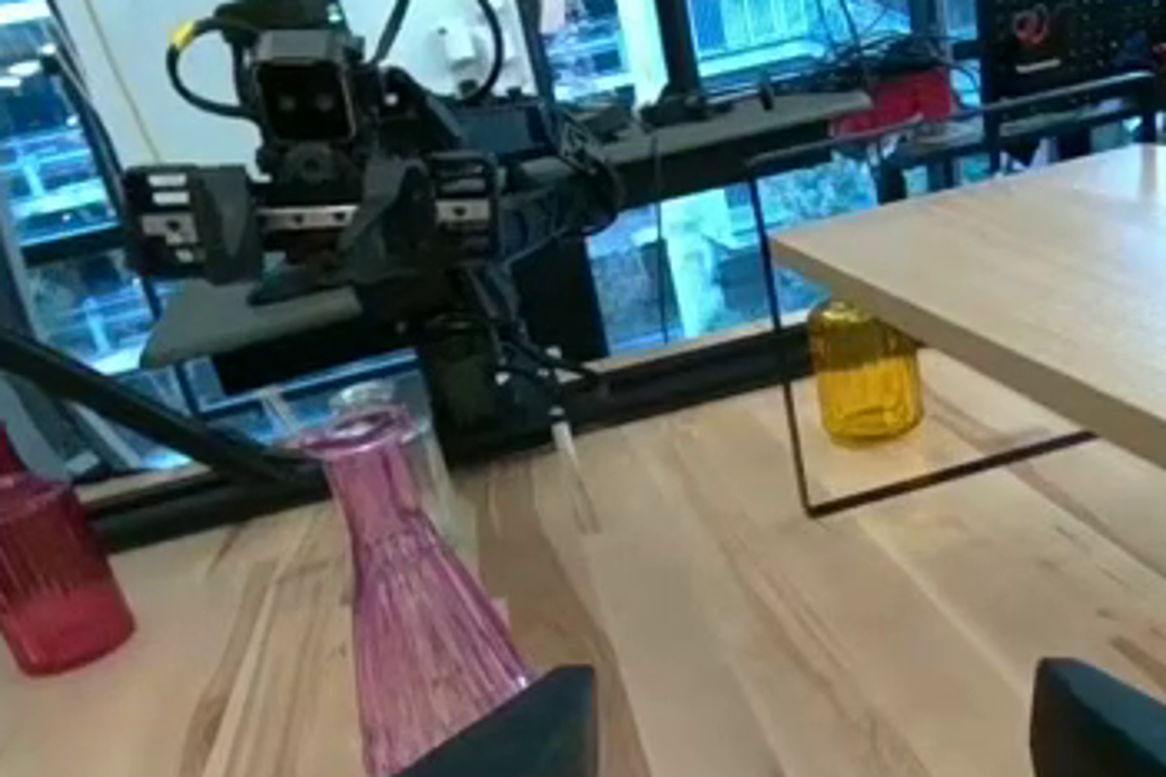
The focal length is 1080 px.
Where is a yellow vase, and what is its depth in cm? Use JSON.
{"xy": [865, 356], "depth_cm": 61.4}
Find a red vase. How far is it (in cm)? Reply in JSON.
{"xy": [21, 532], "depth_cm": 53.1}
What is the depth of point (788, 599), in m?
0.487
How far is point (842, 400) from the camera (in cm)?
63.0
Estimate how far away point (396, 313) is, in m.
0.693
